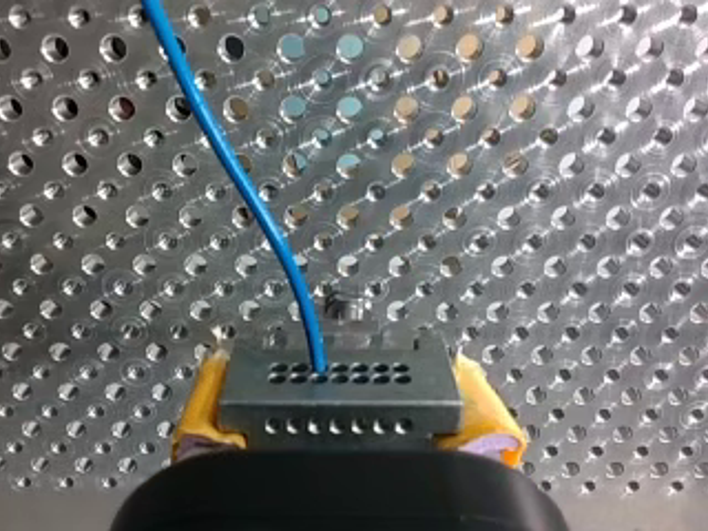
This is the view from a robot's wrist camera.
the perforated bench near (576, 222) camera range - 26 centimetres
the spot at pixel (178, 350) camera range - 28 centimetres
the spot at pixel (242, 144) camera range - 24 centimetres
